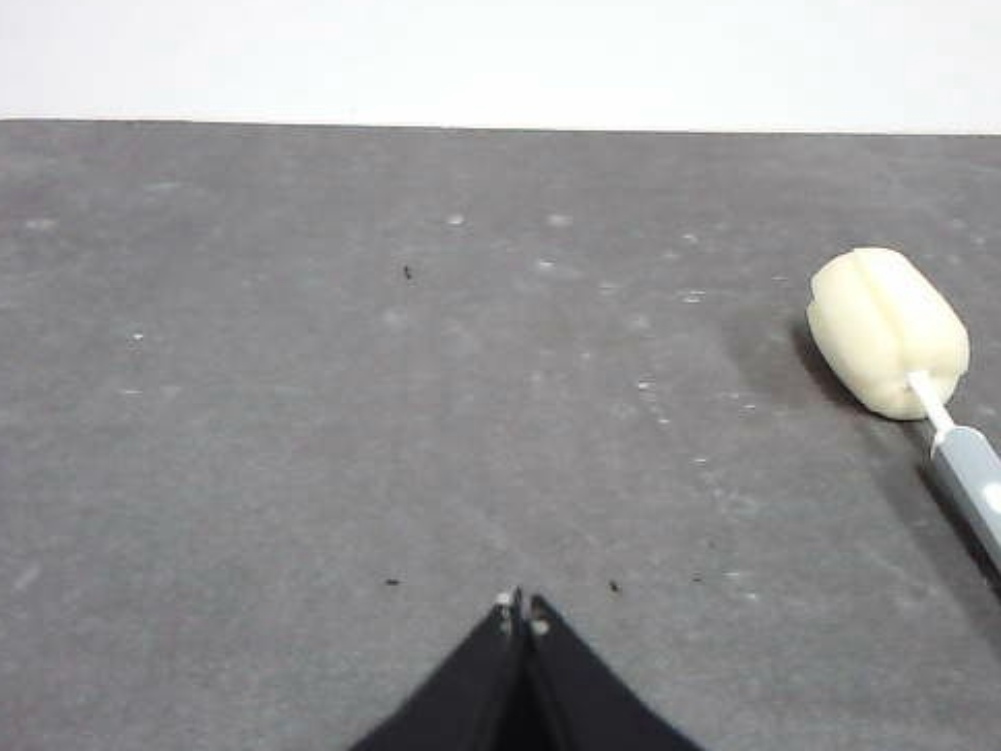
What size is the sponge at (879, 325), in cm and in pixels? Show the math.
Real size ≈ 8.0 cm
Endpoints: (827, 265), (946, 400)
Apparent size = √((946 − 827)² + (400 − 265)²) = 180 px
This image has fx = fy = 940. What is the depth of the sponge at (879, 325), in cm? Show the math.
Depth = focal length × real size / apparent size = 940 × 8.0 / 180 = 41.8 cm
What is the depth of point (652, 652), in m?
0.29
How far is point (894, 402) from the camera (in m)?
0.40
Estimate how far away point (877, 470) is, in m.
0.37
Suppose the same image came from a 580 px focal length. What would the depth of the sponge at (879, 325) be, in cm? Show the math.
Depth = focal length × real size / apparent size = 580 × 8.0 / 180 = 25.8 cm
